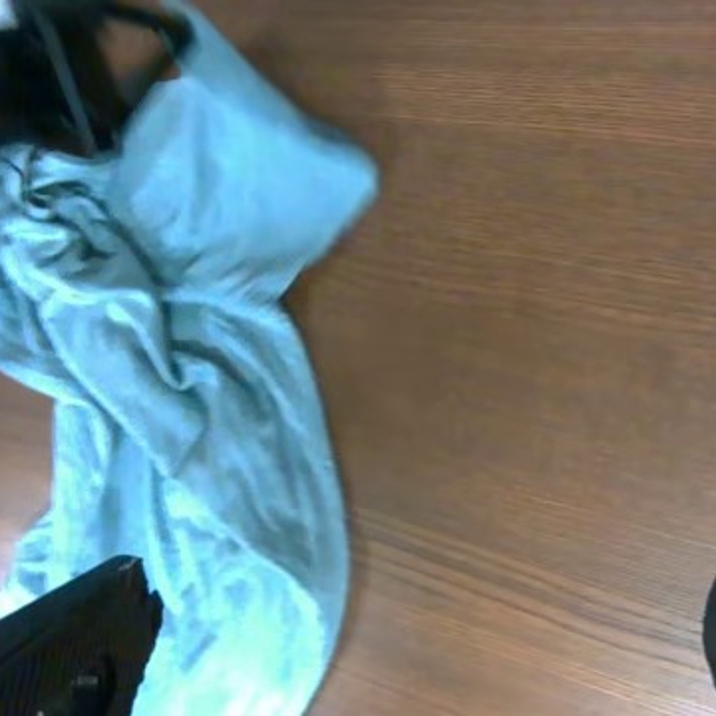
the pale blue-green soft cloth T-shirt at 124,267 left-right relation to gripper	left
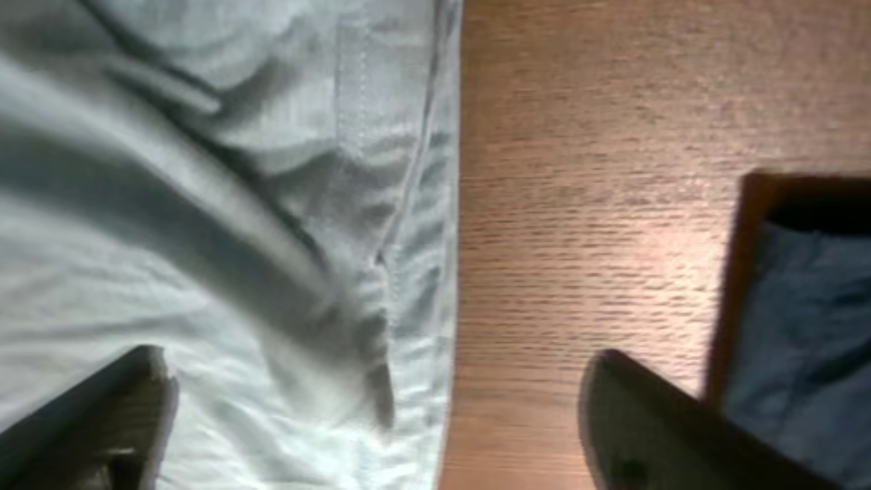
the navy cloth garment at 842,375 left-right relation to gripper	right
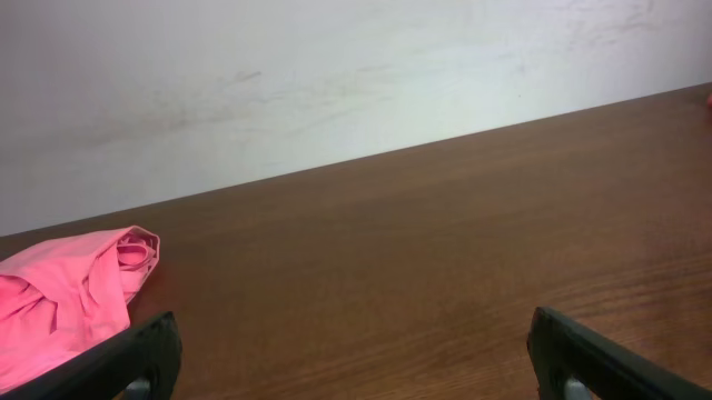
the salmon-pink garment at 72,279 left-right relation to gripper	left
